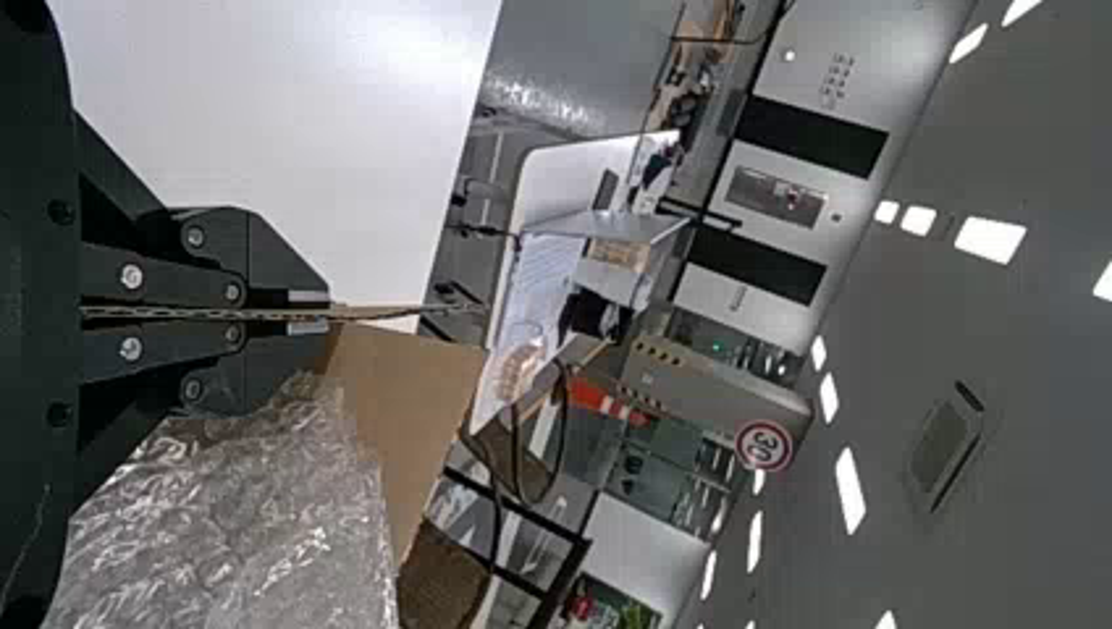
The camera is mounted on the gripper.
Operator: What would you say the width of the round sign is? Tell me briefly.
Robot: Approximately 46 cm.
